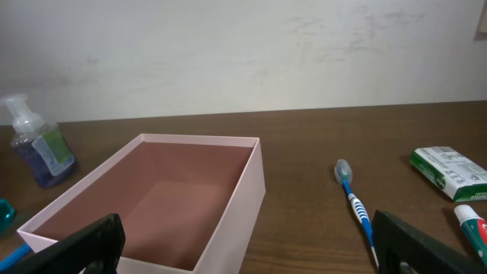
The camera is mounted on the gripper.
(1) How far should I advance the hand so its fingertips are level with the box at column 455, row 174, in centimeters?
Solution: 18.8 cm.
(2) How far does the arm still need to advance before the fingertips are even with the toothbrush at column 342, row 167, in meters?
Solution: 0.236 m.
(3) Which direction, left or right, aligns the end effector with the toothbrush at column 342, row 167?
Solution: Right.
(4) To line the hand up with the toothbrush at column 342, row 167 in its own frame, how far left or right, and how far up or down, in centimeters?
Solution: 14.6 cm to the right / 12.0 cm down.
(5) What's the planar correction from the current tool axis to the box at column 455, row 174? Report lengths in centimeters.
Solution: 26.6 cm to the right / 9.9 cm down.
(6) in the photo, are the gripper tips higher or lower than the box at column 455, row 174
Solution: Lower.
